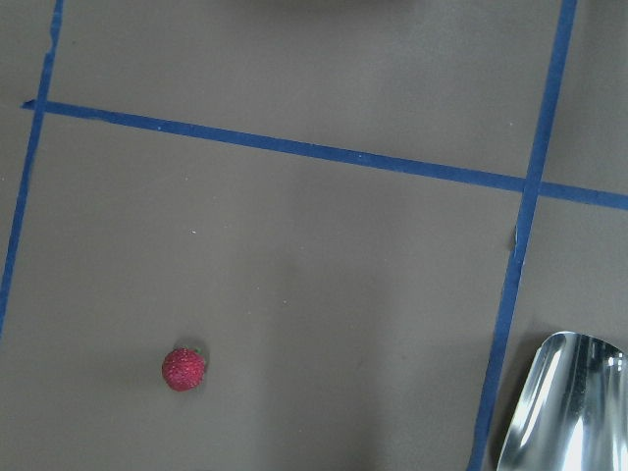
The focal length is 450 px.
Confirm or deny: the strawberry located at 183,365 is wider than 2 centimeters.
Yes.

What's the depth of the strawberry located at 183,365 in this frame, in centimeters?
34.1 centimeters.

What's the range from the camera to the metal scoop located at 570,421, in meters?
0.307 meters.

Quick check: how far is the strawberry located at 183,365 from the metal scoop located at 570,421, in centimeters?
27.6 centimeters.

